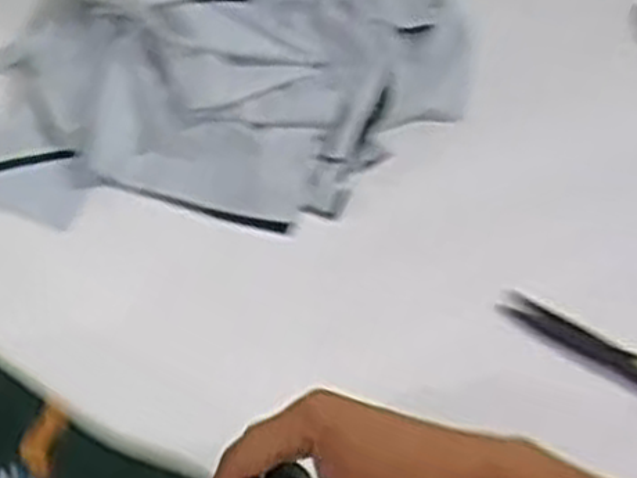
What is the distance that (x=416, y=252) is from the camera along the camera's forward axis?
839mm

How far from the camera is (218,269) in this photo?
0.809m

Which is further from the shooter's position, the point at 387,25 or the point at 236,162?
the point at 387,25

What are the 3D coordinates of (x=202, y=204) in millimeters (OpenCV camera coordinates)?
(-91, -27, 835)

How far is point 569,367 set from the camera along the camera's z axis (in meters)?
0.785

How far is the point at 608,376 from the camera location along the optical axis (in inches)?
30.71

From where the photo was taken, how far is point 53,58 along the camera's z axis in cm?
88.8

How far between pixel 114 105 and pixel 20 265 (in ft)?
0.535

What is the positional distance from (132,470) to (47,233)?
0.226 m

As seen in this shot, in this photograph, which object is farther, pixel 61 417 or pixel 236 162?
pixel 236 162

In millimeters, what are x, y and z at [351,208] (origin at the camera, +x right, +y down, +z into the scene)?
(25, -24, 859)

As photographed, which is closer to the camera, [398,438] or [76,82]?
[398,438]

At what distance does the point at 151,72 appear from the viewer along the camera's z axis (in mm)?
853

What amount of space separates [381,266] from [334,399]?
0.328 m

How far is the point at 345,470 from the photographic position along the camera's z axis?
50.7 centimetres

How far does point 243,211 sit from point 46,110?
0.189 m

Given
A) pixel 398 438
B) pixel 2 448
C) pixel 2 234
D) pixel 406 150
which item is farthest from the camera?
pixel 406 150

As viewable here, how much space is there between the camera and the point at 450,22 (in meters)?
1.043

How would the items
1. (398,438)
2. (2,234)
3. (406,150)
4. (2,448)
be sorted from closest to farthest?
(398,438), (2,448), (2,234), (406,150)

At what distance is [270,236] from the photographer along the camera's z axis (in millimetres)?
831

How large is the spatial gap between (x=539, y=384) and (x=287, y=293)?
191 millimetres

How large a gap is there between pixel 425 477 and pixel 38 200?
0.432 metres

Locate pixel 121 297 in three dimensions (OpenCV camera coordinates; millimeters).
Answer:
(-145, 43, 774)
